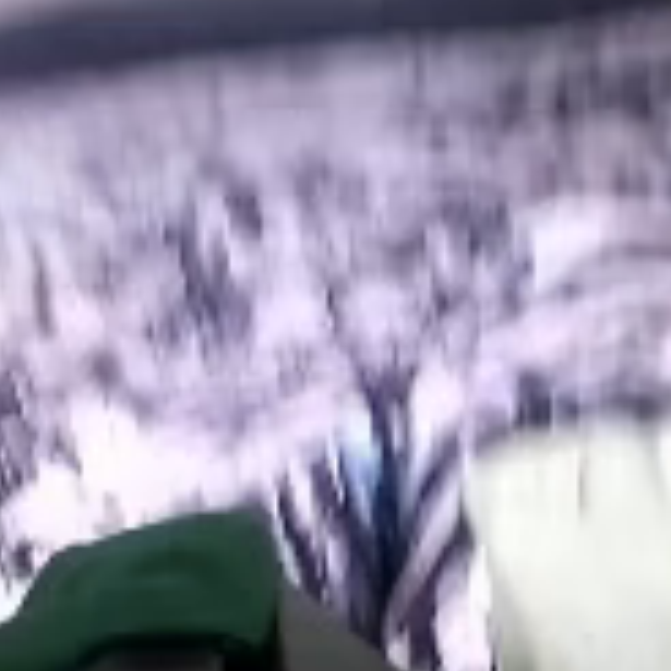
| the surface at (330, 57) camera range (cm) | 85.2 |
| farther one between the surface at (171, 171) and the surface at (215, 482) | surface at (171, 171) |
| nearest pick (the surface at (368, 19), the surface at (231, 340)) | surface at (231, 340) |
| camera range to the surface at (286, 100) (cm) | 82.8 |
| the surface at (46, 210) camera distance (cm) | 76.0 |
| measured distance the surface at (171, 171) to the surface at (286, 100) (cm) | 9.5 |
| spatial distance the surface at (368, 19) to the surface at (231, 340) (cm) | 27.6 |
